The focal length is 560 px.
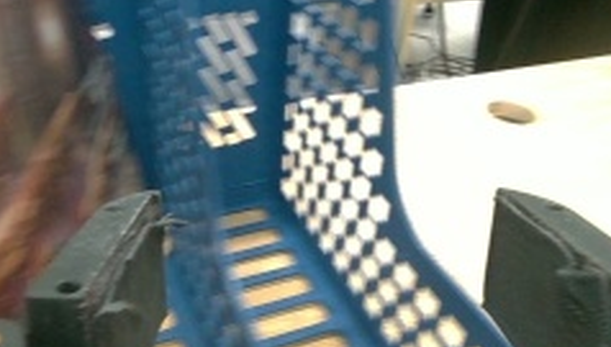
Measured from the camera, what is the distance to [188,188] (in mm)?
245

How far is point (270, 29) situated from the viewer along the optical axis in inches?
12.90

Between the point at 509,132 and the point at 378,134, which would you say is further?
the point at 509,132

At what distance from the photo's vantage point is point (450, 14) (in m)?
2.154

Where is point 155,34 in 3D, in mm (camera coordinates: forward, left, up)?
(253, 69, 63)

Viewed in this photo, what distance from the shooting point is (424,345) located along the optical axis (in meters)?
0.249

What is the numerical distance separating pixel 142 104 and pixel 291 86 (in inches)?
3.44

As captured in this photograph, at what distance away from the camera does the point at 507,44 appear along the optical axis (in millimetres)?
1606

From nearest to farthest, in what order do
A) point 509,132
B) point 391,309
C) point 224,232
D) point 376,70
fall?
point 376,70 < point 391,309 < point 224,232 < point 509,132

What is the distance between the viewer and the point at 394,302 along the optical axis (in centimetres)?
26.8

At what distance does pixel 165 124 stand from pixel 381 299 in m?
0.138

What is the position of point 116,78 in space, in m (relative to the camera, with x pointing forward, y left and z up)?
(0.303, 0.104, 0.052)

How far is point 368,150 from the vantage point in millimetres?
266

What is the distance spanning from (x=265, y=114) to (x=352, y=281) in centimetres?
12.2

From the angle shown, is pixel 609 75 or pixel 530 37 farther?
pixel 530 37

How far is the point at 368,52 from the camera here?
250mm

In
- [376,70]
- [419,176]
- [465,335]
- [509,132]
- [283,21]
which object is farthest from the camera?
[509,132]

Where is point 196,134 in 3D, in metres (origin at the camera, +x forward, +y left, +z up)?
(0.211, 0.042, 0.015)

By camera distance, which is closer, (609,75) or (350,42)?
(350,42)

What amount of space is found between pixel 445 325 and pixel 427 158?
0.255 meters

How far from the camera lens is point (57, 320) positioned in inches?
2.57

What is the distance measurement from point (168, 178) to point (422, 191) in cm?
21.3

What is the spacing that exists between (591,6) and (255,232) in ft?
5.126
